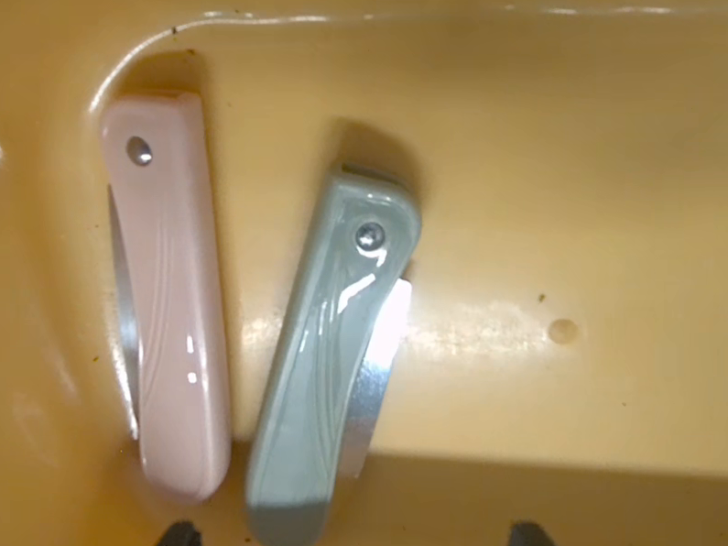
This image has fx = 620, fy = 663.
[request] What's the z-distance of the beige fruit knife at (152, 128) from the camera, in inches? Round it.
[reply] 5 inches
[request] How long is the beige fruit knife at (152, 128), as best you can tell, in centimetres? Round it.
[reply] 10 centimetres
